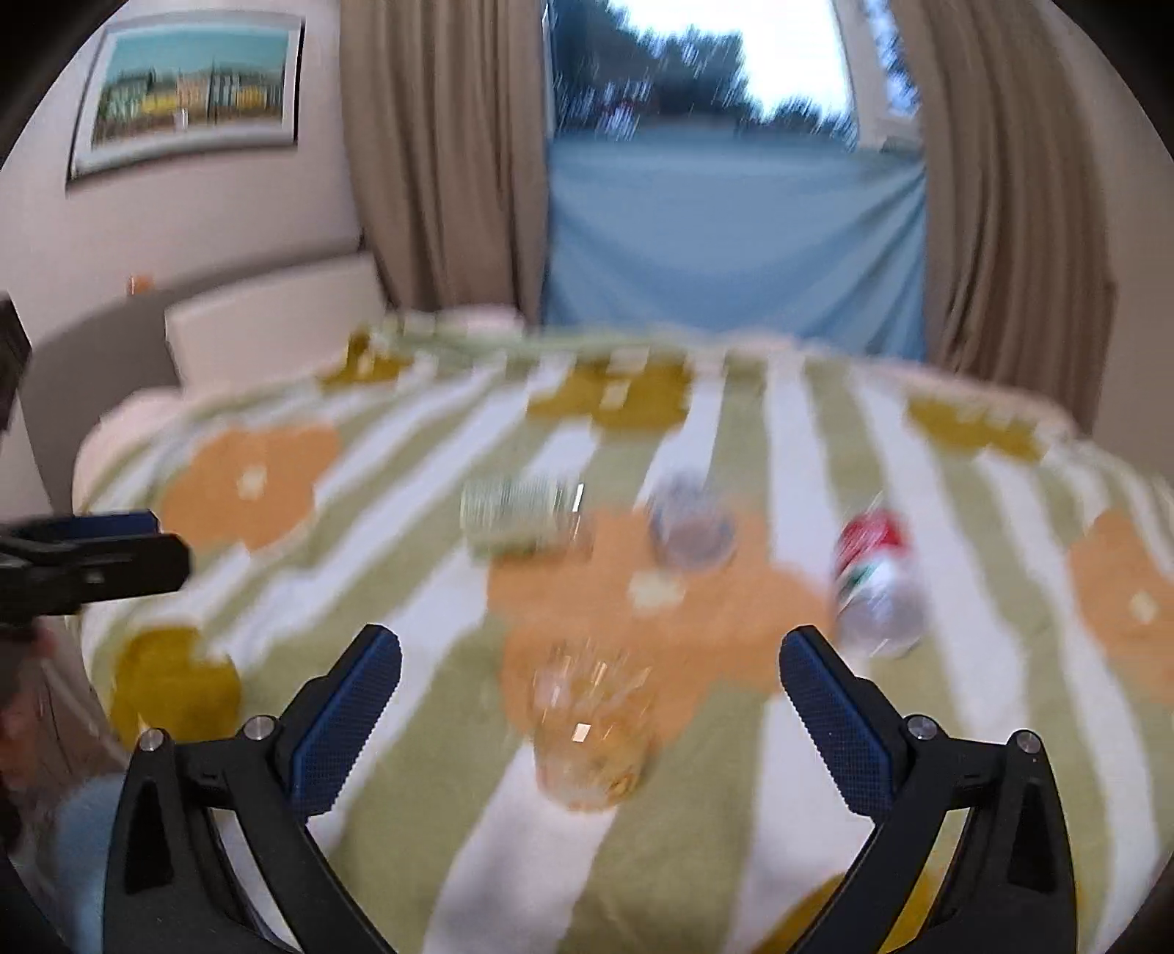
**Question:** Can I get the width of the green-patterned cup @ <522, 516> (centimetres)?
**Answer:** ~6.9 centimetres.

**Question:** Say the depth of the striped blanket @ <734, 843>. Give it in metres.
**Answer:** ~0.164 metres.

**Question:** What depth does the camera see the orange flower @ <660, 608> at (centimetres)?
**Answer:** ~32.1 centimetres.

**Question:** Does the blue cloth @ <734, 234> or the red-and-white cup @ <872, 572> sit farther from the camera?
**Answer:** The blue cloth.

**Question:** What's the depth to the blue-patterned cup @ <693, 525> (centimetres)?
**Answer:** ~34.0 centimetres.

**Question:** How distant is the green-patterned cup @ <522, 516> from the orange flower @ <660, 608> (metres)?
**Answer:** ~0.132 metres.

